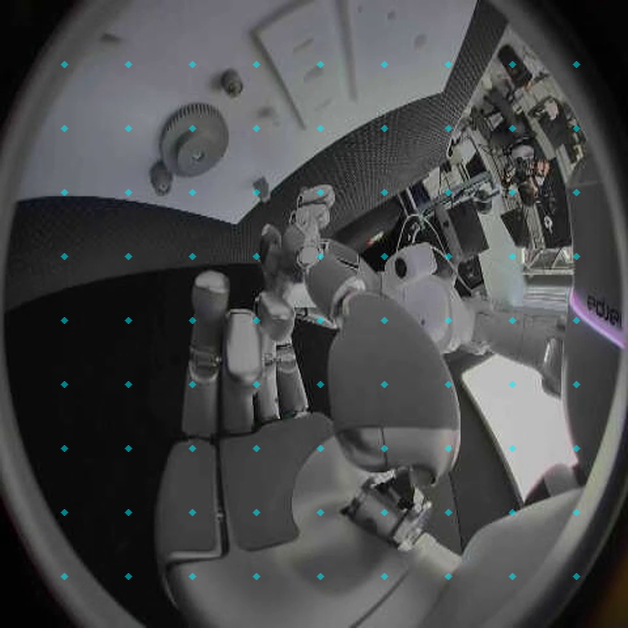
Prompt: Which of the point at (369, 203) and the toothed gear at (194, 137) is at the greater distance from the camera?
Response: Probably the point at (369, 203).

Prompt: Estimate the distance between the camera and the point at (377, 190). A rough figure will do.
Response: Estimated at 44 centimetres.

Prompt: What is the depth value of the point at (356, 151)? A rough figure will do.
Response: About 24 centimetres from the camera.

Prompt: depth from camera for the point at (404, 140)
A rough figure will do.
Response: Close to 25 centimetres.

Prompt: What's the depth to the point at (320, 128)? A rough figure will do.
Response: The point at (320, 128) sits about 17 centimetres away.

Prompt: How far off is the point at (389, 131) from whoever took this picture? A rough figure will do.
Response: Estimated at 21 centimetres.

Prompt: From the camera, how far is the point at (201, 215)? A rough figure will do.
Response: It's about 20 centimetres away.

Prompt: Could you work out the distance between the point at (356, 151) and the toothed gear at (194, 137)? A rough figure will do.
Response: It's about 25 centimetres.

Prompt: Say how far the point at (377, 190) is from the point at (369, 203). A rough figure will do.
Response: Estimated: 8 centimetres.

